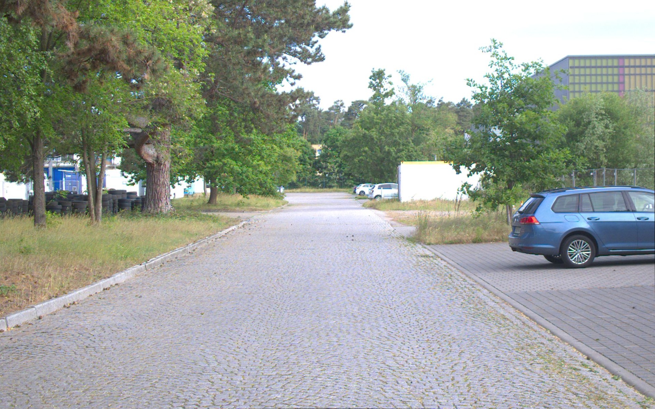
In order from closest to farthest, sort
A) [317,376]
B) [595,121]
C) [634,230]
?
[317,376]
[634,230]
[595,121]

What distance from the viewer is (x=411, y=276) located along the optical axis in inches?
795

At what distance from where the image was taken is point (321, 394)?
862 cm

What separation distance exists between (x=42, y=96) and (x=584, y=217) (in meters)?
14.7

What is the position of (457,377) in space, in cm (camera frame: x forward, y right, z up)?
(945, 107, -143)

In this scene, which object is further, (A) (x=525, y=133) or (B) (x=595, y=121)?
(B) (x=595, y=121)

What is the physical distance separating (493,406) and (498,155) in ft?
79.3

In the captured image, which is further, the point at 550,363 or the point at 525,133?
the point at 525,133

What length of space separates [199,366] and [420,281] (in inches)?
378

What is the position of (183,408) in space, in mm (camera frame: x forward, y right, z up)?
(8098, -983, -1436)

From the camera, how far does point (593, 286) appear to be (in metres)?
18.2

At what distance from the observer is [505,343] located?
11.8 meters

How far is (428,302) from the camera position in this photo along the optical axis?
15.7 meters

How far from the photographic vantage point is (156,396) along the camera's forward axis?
28.2 ft

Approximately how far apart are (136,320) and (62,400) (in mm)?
5193

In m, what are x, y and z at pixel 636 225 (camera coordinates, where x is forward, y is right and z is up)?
(21.51, 5.72, -0.46)

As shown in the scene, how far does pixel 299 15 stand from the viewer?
36555mm

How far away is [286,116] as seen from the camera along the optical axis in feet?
158

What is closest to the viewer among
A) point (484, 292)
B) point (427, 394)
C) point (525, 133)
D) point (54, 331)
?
point (427, 394)

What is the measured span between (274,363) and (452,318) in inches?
166

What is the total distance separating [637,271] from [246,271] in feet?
22.6

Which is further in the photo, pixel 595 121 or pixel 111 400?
pixel 595 121

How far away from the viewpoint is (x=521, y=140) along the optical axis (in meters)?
32.7
